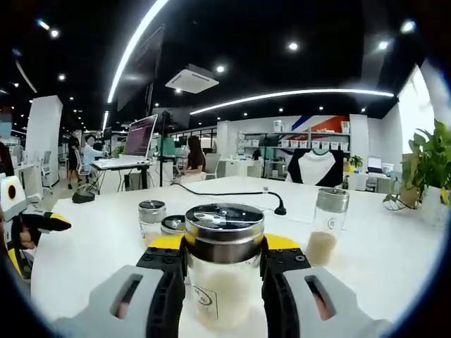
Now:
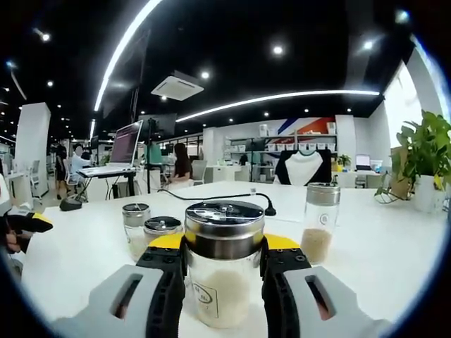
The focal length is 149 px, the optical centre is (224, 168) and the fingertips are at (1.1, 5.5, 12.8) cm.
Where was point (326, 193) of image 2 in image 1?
[335, 200]
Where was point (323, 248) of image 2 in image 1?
[328, 251]
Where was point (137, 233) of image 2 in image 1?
[152, 229]
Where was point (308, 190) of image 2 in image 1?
[318, 195]
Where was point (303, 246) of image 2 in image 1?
[309, 248]
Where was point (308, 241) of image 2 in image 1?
[314, 243]
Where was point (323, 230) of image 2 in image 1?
[330, 234]
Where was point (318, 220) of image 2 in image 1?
[325, 224]
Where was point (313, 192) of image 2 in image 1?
[323, 198]
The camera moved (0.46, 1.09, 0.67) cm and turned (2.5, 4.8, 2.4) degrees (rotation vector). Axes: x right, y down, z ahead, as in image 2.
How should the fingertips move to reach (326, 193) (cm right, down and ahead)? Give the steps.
In image 1: (335, 200)
Lens distortion: too large to triangulate
Depth by eye ≈ 15.9 cm
Right of the camera ≈ 13.2 cm
Down from the camera ≈ 3.2 cm
From the fingertips = (right, down, depth) − fingertips = (13.2, 3.2, 15.9) − (1.1, 5.5, 12.8) = (12.1, -2.3, 3.1) cm
If I closed now, would that point be between the fingertips? no
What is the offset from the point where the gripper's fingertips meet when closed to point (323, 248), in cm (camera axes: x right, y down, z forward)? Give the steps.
In image 1: (328, 251)
Lens distortion: too large to triangulate
Depth by eye ≈ 16.0 cm
Right of the camera ≈ 14.7 cm
Down from the camera ≈ 11.9 cm
From the fingertips = (right, down, depth) − fingertips = (14.7, 11.9, 16.0) − (1.1, 5.5, 12.8) = (13.6, 6.4, 3.2) cm
If I closed now, would that point be between the fingertips? no
